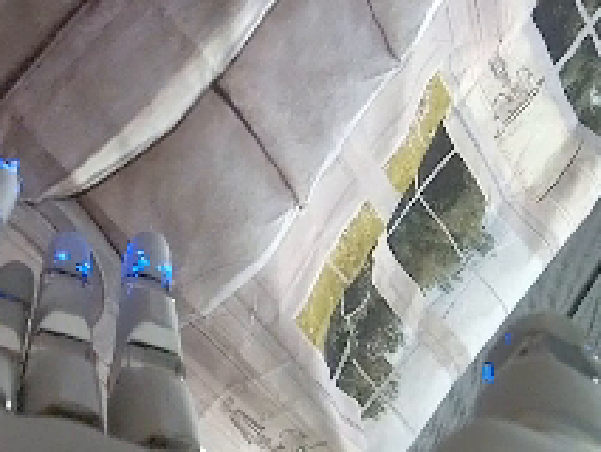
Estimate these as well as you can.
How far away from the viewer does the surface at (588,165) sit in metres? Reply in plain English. Roughly 0.970 m from the viewpoint.
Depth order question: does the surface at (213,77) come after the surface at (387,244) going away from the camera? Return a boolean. False
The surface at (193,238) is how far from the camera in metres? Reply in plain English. It's roughly 0.555 m from the lens.
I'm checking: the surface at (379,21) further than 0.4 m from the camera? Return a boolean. True
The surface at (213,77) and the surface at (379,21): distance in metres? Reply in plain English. Around 0.207 m.
